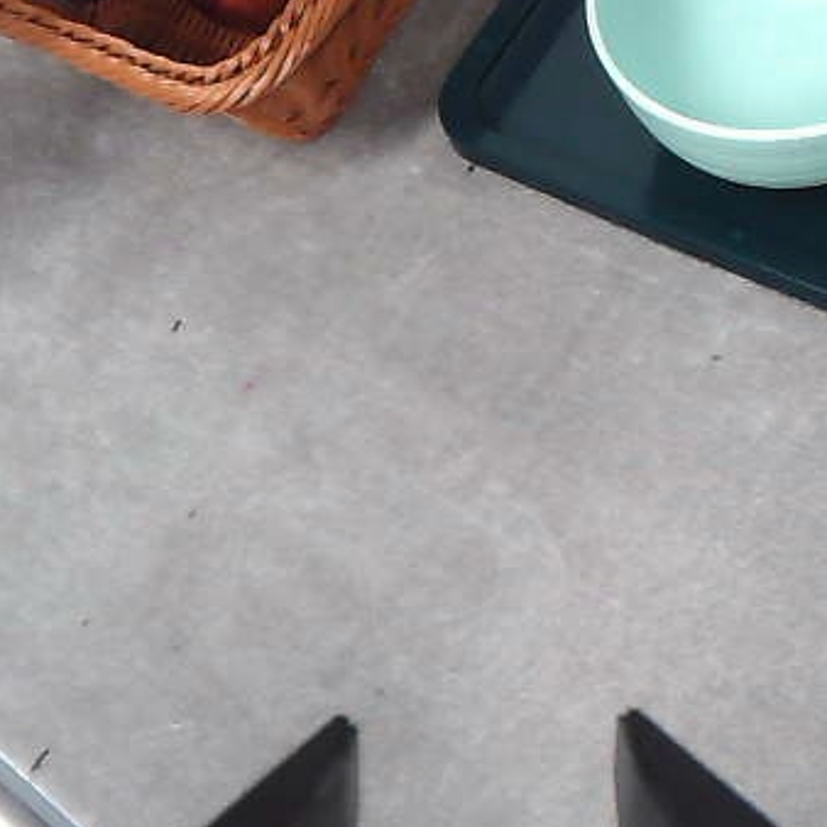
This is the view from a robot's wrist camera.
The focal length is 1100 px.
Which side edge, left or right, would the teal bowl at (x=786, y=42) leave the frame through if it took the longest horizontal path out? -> left
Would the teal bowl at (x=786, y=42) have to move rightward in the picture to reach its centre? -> no
